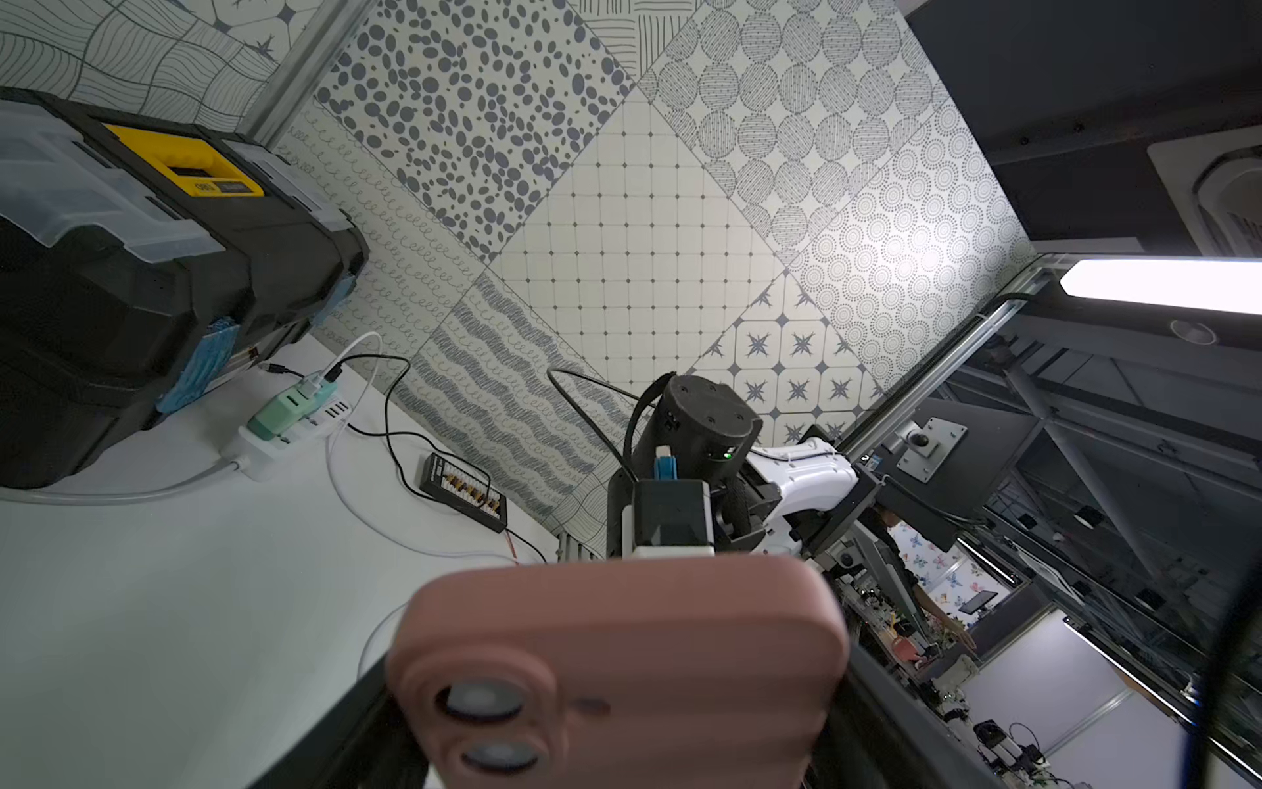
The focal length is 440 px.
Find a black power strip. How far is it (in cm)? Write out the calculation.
Location: (449, 483)
Edges: (423, 468), (506, 514)
Apparent span = sqrt((506 - 423)^2 + (514 - 468)^2) = 95 px
Real span: about 13.6 cm
Distance = focal length * real span / apparent span = 440 * 13.6 / 95 = 63.0 cm
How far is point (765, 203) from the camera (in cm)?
68.1
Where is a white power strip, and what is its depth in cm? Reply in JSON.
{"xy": [260, 455], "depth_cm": 41.5}
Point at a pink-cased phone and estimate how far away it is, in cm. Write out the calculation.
Location: (497, 669)
Edges: (386, 671), (842, 671)
Apparent span = 842 - 386 = 456 px
Real span: about 7.1 cm
Distance = focal length * real span / apparent span = 440 * 7.1 / 456 = 6.9 cm
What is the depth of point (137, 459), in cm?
35.7
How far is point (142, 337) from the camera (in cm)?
27.3
